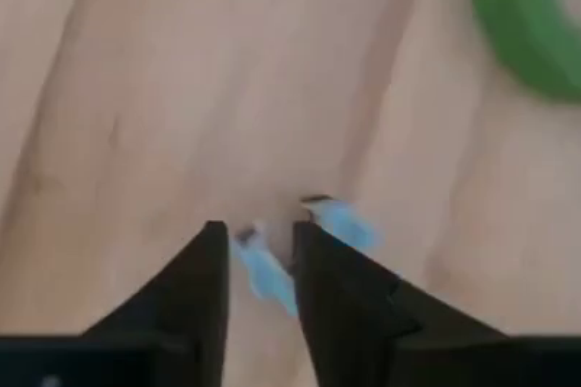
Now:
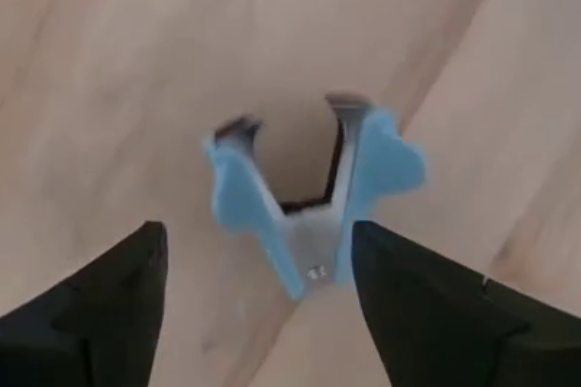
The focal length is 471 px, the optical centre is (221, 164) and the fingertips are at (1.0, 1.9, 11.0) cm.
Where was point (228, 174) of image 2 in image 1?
[256, 264]
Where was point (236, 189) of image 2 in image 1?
[262, 271]
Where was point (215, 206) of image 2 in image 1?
[252, 286]
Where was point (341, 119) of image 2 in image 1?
[310, 210]
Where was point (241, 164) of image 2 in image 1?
[263, 255]
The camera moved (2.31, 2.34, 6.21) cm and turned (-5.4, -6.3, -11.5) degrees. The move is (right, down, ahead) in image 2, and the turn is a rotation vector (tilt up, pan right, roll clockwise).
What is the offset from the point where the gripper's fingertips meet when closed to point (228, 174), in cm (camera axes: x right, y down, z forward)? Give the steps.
In image 1: (256, 264)
Lens distortion: small
Without the rotation = (256, 264) rotated by (5.4, 6.3, 11.5) degrees = (291, 230)
Disparity in x = 291 - 228 = 63 px
Pixels from centre = 291 - 221 = 70 px
Depth = (focal length * move right - pixels from centre * move ahead) / disparity = (471 * 2.31 - 70 * 6.21) / 63 = (1088.01 - 434.7) / 63 = 653.31 / 63 = 10.4 cm
Right of the camera = (x - centre x) * depth / focal length = (228 - 221) * 10.4 / 471 = 0.2 cm
Down from the camera = (y - centre y) * depth / focal length = (174 - 164) * 10.4 / 471 = 0.2 cm
Offset = (right, down, depth) - fingertips = (0.2, 0.2, 10.4) - (1.0, 1.9, 11.0) = (-0.8, -1.7, -0.6) cm
Between the fingers? maybe
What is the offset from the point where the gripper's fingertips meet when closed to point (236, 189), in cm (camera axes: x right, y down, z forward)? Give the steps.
In image 1: (262, 271)
Lens distortion: small
Without the rotation = (262, 271) rotated by (5.4, 6.3, 11.5) degrees = (296, 238)
Disparity in x = 296 - 236 = 60 px
Pixels from centre = 296 - 221 = 75 px
Depth = (focal length * move right - pixels from centre * move ahead) / disparity = (471 * 2.31 - 75 * 6.21) / 60 = (1088.01 - 465.75) / 60 = 622.26 / 60 = 10.4 cm
Right of the camera = (x - centre x) * depth / focal length = (236 - 221) * 10.4 / 471 = 0.3 cm
Down from the camera = (y - centre y) * depth / focal length = (189 - 164) * 10.4 / 471 = 0.6 cm
Offset = (right, down, depth) - fingertips = (0.3, 0.6, 10.4) - (1.0, 1.9, 11.0) = (-0.7, -1.3, -0.6) cm
Between the fingers? maybe
